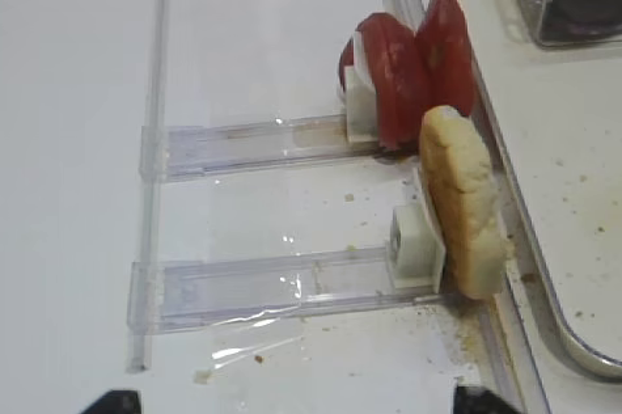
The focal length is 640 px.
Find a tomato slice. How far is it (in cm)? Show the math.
Position in the image: (443, 42)
Endpoints: (424, 63), (472, 54)
Apparent span = sqrt((472 - 424)^2 + (63 - 54)^2) = 49 px
Physical span: about 2.5 cm
Depth = focal length * physical span / apparent span = 640 * 2.5 / 49 = 32.7 cm
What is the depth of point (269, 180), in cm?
36.8
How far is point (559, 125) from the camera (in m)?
0.373
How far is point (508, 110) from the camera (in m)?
0.383
